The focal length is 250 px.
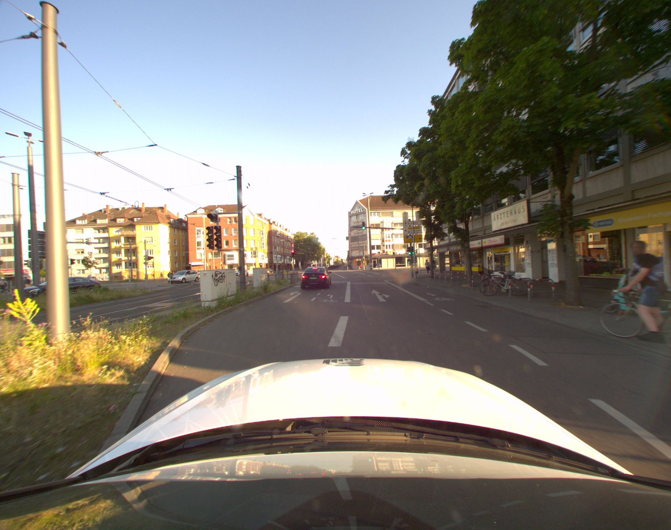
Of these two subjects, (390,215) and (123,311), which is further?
(390,215)

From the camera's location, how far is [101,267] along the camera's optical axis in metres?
69.8

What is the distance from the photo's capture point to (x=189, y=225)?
223ft

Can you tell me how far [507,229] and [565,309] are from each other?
28.6ft

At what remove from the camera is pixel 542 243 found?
15779 millimetres

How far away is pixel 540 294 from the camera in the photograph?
10829 mm

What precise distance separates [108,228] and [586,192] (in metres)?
94.7

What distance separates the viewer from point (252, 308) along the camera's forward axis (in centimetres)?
946

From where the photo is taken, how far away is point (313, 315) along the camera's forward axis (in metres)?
8.08

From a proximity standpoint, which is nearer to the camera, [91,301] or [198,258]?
[91,301]

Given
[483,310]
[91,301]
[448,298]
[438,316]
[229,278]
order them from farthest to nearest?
[91,301]
[448,298]
[229,278]
[483,310]
[438,316]

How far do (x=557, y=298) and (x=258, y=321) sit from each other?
10803 millimetres

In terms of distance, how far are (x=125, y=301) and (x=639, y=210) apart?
22.1 m

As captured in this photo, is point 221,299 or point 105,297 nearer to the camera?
point 221,299

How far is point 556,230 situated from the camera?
7946 mm

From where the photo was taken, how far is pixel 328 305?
10061 mm

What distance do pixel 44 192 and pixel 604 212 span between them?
15683 millimetres

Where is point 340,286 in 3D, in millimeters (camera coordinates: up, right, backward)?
(-1623, 33, -18064)

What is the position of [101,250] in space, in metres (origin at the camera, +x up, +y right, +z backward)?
(3.57, -66.51, -70.03)

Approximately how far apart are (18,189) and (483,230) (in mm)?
29008

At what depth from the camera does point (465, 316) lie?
736 cm

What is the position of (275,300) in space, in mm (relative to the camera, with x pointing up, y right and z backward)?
(-1670, -2958, -11503)

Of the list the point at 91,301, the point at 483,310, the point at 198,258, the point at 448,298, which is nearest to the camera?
the point at 483,310
